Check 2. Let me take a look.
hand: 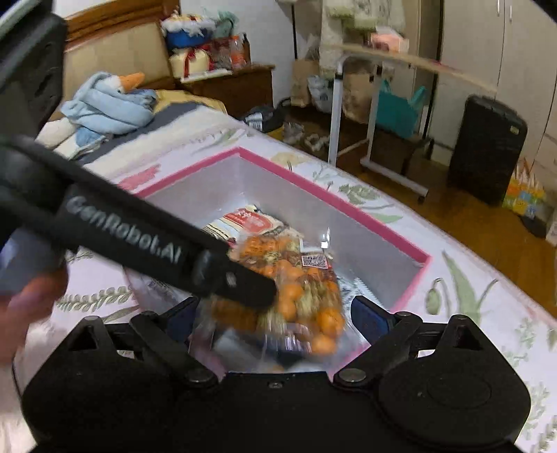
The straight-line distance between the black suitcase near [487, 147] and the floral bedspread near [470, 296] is 114cm.
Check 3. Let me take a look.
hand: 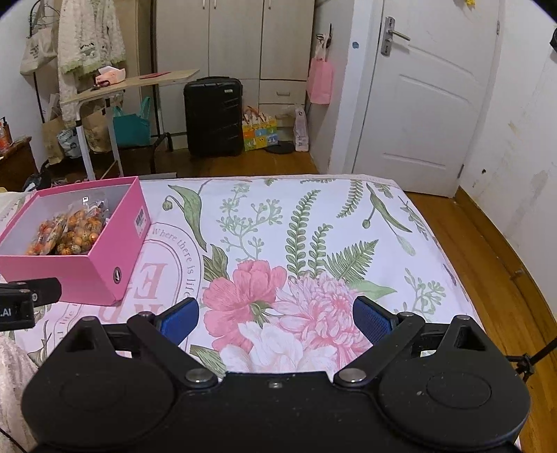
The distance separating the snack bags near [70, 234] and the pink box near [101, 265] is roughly 13cm.
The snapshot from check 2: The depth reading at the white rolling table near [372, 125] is 109cm.
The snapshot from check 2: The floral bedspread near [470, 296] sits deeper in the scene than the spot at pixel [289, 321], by 14cm.
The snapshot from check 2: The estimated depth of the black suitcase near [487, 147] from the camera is 90cm.
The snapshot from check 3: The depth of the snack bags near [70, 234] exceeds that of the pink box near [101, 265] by 4cm.
